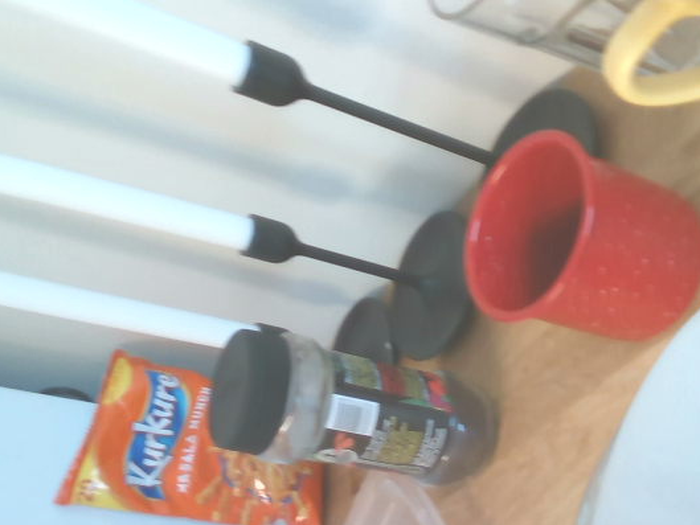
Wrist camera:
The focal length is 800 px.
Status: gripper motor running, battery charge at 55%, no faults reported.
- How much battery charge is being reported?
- 55%
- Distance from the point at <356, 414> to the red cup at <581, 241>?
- 15.8 centimeters.
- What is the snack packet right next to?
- A jar with a black lid
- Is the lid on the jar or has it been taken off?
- The black lid is on the jar.
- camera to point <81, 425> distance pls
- 66.0 centimeters.
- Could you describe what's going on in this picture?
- The view is tilted on its side and a bit blurry, showing a wooden surface against a pale wall. On it are a red cup, black candle holders with white candles, a dark-lidded jar with a label, and an orange Kurkure snack packet. A yellow handle pokes in at the top right, and part of a pale rounded object shows at the bottom right.
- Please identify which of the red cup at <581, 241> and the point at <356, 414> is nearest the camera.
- The red cup.
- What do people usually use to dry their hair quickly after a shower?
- A hair dryer
